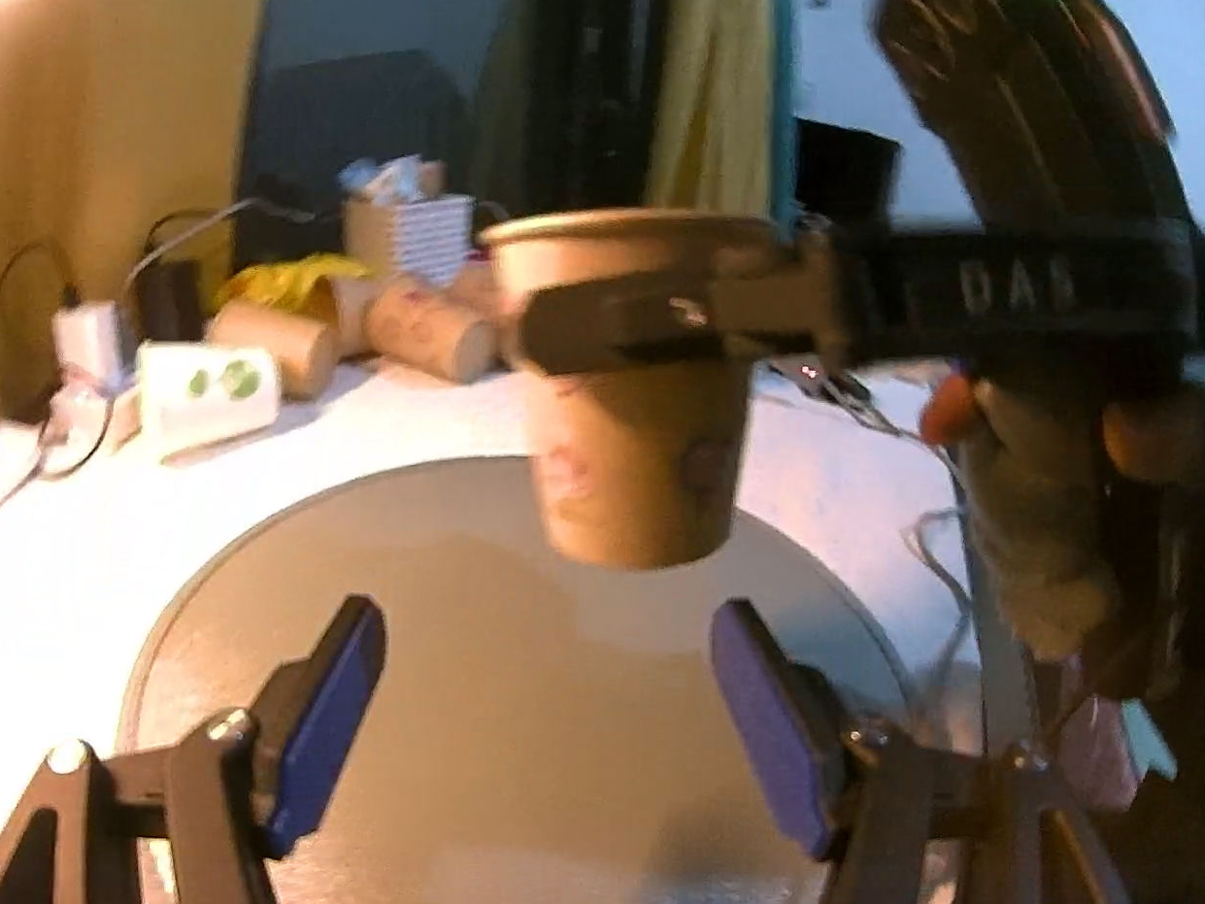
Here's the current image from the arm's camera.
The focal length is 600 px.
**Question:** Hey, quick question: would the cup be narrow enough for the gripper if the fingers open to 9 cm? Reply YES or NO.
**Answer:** YES

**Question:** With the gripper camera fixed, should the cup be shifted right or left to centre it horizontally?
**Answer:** Right

